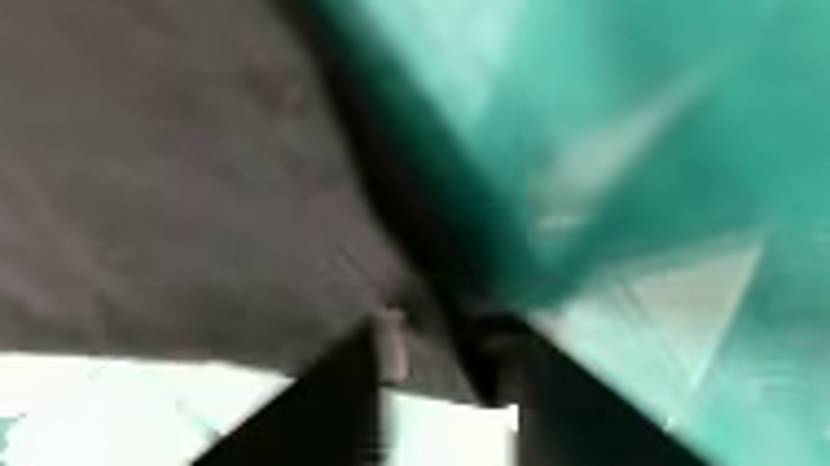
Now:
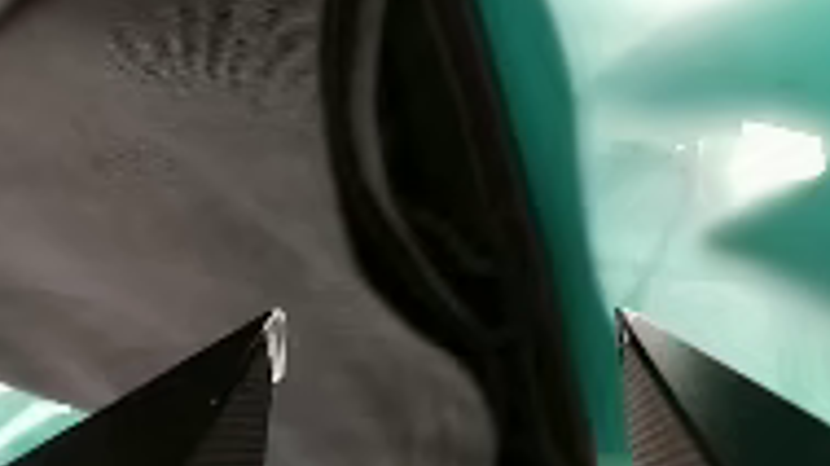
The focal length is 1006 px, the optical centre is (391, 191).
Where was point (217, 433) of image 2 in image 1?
on the gripper
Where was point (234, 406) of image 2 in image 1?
on the gripper
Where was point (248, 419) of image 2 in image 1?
on the gripper
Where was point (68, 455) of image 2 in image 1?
on the gripper
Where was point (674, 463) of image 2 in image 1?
on the gripper
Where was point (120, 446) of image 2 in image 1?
on the gripper
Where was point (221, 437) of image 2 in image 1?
on the gripper
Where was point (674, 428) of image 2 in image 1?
on the gripper
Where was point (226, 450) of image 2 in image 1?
on the gripper
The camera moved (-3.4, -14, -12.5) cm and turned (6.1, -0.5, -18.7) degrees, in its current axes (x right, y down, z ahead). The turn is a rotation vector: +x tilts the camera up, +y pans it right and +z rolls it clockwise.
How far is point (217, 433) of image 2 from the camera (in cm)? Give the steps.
In image 1: it moves with the camera, so can't triangulate
Estimated depth ≈ 13.4 cm
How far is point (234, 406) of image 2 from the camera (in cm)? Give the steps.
In image 1: it moves with the camera, so can't triangulate
Estimated depth ≈ 14.1 cm
